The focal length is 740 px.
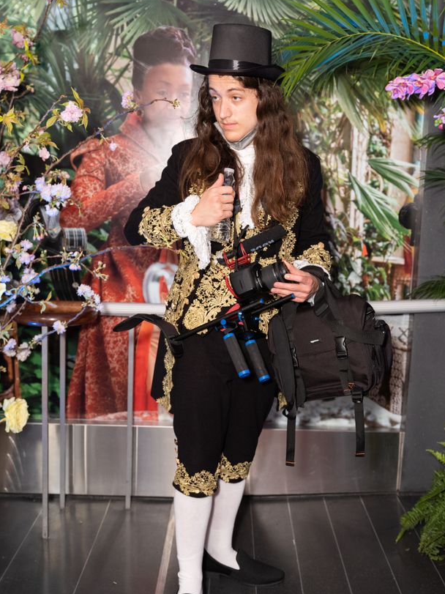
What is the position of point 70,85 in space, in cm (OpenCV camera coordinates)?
(-60, -83, 293)

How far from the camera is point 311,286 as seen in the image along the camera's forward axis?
78.1 inches

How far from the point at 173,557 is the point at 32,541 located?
0.52 metres

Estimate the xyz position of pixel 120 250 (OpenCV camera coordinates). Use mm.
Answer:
(-420, -193, 3060)

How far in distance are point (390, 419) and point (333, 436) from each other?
26cm

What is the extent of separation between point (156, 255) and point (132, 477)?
0.94 meters

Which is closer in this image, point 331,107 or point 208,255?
point 208,255

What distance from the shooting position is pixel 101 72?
292 centimetres

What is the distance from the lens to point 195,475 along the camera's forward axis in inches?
83.7

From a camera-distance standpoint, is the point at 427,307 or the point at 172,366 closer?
the point at 172,366

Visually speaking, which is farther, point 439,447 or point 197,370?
point 439,447

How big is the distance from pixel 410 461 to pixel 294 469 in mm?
505

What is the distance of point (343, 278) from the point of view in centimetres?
307

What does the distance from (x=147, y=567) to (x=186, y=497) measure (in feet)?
1.80

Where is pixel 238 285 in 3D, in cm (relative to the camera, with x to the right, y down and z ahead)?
(4, -3, 189)

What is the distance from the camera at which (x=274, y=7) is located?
9.46ft

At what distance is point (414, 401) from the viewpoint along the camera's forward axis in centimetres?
314

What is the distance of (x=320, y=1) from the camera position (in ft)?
7.84

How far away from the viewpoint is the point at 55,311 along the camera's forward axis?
2732 mm

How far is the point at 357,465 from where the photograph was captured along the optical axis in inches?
125

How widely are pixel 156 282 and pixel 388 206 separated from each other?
1.01 m
